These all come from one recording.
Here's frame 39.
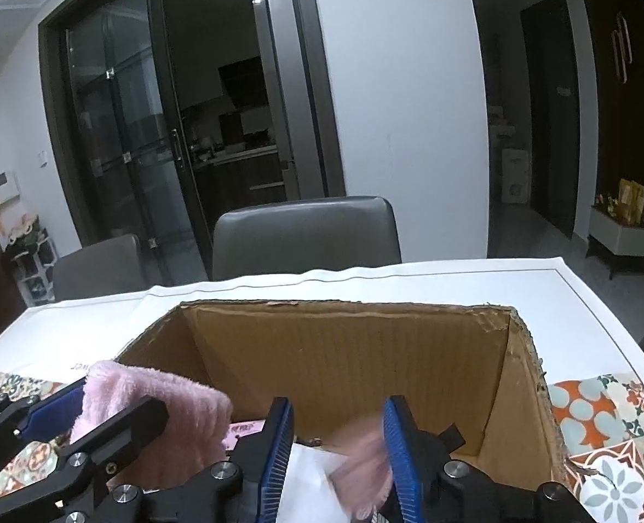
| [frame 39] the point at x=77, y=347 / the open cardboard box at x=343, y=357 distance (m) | 0.571 |
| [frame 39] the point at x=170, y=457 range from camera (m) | 0.115 |
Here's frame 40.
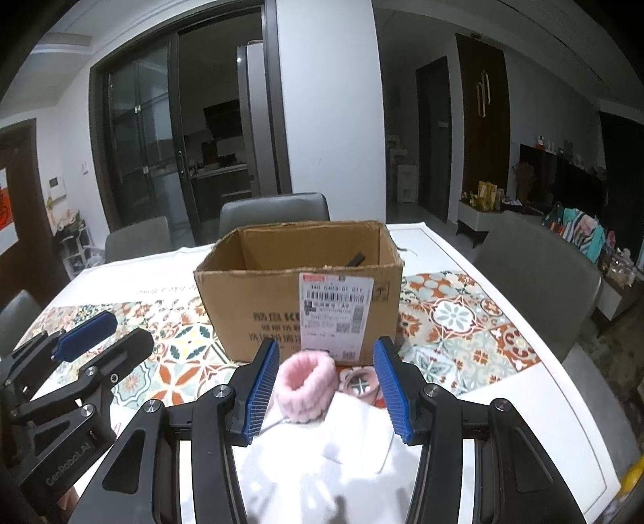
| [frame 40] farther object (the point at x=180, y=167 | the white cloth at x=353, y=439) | point at x=180, y=167 |
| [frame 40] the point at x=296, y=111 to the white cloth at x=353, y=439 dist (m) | 1.500 |
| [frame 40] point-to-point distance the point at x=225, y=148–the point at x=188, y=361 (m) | 3.730 |
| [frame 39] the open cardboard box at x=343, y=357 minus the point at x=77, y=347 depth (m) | -0.297 |
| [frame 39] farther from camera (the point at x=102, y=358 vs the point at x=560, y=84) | point at x=560, y=84 |
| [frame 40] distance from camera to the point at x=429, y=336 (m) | 0.348 |
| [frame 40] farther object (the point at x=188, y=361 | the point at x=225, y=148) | point at x=225, y=148 |
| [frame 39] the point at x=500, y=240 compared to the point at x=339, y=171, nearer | point at x=339, y=171 |
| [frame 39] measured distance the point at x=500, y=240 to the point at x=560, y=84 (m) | 1.512 |
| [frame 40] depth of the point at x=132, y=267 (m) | 0.664 |
